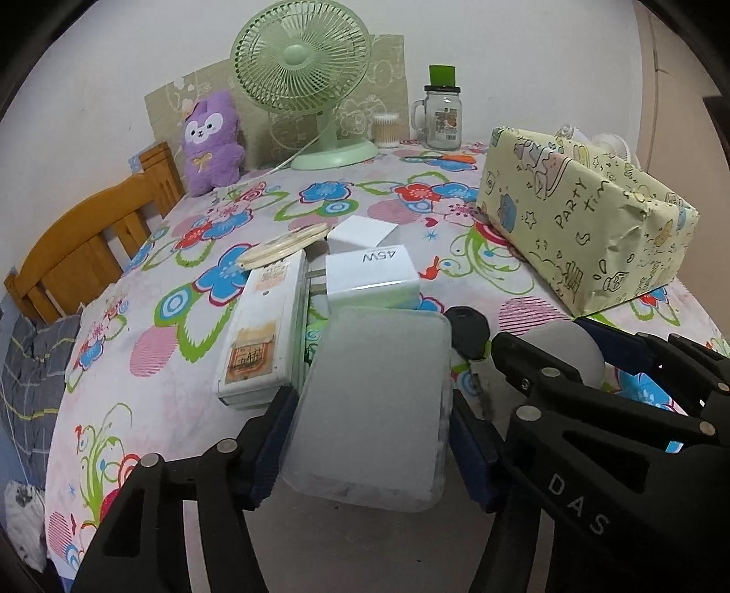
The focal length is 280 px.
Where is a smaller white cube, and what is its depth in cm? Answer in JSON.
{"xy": [360, 232], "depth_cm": 20.9}
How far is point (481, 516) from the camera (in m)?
0.093
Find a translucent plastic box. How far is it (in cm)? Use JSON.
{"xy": [374, 411], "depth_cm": 9.3}
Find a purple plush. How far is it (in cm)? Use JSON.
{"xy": [211, 141], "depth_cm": 39.0}
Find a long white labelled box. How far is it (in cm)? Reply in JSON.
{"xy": [264, 332], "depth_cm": 13.8}
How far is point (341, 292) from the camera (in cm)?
16.3
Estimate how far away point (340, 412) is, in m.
0.094
